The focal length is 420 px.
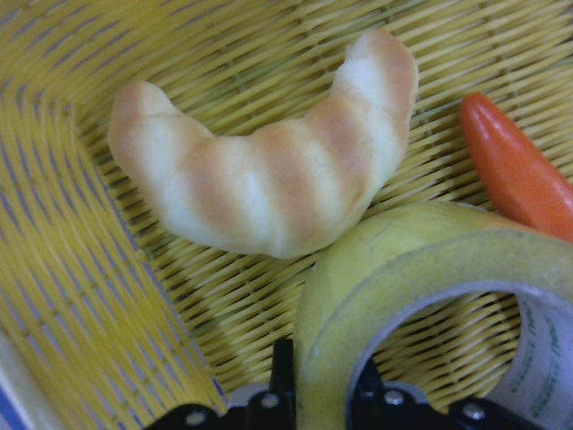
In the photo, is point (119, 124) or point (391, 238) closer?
point (391, 238)

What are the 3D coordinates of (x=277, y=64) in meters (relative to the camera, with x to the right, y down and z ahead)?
(-0.004, -0.062, 0.173)

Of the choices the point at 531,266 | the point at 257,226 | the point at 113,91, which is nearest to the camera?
the point at 531,266

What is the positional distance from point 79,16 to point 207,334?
13.9 centimetres

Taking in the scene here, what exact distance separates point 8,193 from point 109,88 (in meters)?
0.06

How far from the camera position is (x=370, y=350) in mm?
116

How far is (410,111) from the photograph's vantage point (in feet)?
0.50

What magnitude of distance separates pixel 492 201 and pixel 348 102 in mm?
80

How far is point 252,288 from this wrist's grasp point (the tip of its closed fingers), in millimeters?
48

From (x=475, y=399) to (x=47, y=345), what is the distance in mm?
134

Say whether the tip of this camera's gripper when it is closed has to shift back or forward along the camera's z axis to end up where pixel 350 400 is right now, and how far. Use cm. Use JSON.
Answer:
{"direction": "back", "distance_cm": 4.1}

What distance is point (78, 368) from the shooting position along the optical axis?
0.15 meters

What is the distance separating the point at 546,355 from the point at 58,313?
0.579 feet

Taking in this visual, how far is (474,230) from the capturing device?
0.11 m

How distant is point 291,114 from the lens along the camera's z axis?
0.580ft

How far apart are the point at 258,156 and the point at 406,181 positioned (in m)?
0.07

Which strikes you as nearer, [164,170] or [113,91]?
[164,170]

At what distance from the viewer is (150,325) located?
17.9cm

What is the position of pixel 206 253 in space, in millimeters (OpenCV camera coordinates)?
(-37, 17, 186)

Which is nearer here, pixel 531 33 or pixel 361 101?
pixel 361 101

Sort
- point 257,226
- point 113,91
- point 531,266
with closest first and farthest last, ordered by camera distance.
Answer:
point 531,266
point 257,226
point 113,91

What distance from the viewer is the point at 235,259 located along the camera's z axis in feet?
0.62

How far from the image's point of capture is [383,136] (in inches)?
5.84

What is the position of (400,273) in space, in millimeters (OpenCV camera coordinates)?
(30, 16, 112)

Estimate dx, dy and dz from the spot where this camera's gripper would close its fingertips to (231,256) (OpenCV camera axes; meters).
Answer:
(-0.037, -0.039, 0.027)

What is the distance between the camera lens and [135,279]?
0.18m

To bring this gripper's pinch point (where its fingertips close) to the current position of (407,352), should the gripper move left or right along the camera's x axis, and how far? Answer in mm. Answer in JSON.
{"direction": "right", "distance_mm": 46}
